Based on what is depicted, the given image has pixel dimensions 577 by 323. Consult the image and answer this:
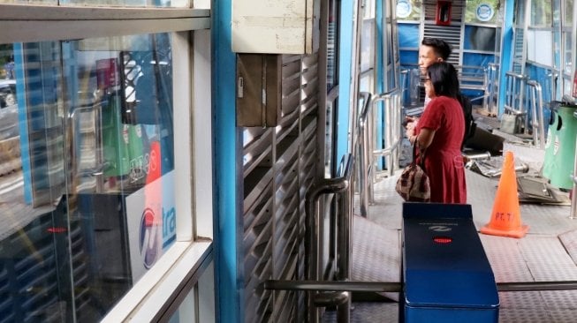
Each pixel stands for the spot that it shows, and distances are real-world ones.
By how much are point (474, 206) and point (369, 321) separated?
281 centimetres

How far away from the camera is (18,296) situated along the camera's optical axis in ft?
3.72

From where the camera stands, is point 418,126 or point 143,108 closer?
point 143,108

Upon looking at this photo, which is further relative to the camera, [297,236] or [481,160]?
[481,160]

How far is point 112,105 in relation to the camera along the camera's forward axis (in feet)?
4.69

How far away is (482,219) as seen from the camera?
599 centimetres

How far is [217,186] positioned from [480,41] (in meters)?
13.3

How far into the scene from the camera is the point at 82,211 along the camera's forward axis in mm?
1312

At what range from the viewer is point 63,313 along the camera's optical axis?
124 cm

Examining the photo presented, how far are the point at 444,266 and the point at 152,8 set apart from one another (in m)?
0.96

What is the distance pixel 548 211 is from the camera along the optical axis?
640 cm

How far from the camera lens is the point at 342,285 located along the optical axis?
6.98 feet

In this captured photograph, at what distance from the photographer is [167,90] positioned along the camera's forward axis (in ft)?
5.43

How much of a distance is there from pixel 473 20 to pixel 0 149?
13975 mm

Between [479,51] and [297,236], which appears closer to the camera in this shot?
[297,236]

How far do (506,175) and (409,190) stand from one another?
1857 millimetres

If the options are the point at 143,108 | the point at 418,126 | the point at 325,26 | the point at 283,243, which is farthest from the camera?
the point at 418,126

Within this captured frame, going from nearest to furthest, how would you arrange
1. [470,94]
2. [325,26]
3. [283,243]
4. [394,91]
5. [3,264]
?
[3,264], [283,243], [325,26], [394,91], [470,94]

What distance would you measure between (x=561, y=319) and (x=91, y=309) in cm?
325

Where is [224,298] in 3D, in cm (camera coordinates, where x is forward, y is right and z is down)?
(180, -16, 34)

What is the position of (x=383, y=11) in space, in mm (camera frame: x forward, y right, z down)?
(8859, 1151, -1817)

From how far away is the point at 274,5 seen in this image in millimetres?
1618

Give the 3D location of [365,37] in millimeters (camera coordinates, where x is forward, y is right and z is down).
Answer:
(8508, 891, -1438)
